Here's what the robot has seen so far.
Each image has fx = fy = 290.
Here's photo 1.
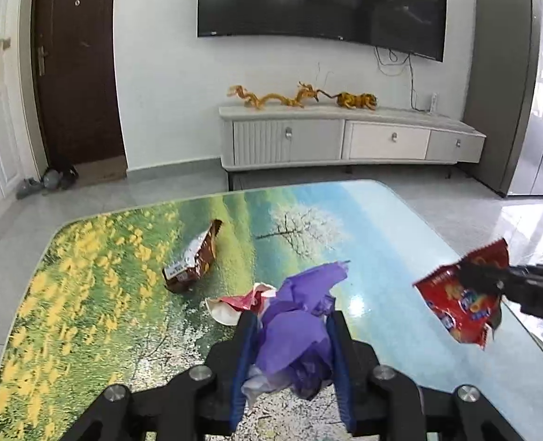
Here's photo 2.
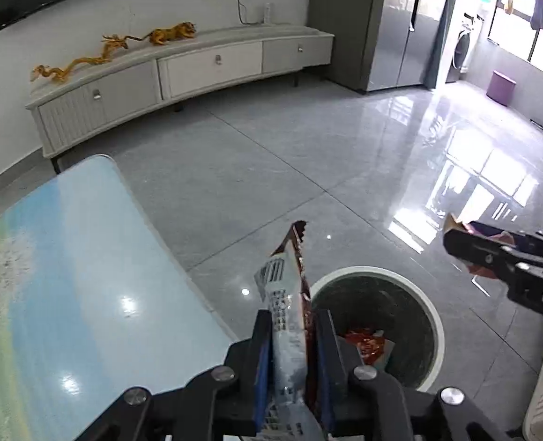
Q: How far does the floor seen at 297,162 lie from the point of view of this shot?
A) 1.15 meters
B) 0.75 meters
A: A) 1.15 meters
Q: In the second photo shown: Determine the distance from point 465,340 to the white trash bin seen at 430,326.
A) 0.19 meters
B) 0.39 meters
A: B) 0.39 meters
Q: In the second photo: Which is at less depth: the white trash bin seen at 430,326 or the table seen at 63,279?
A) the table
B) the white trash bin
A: A) the table
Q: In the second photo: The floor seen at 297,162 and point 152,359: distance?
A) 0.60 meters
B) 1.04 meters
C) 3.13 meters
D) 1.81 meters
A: B) 1.04 meters
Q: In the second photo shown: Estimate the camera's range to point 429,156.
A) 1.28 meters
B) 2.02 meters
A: A) 1.28 meters
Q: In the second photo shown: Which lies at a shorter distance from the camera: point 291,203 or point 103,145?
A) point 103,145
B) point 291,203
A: B) point 291,203
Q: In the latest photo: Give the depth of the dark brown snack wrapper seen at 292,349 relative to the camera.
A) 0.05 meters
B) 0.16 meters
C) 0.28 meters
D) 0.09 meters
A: D) 0.09 meters
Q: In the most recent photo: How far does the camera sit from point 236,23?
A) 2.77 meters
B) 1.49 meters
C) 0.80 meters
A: B) 1.49 meters
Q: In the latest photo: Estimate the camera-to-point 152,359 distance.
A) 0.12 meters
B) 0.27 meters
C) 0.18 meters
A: C) 0.18 meters
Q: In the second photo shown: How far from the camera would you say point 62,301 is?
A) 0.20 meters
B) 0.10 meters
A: A) 0.20 meters
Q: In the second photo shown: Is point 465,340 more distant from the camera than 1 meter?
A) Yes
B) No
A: B) No
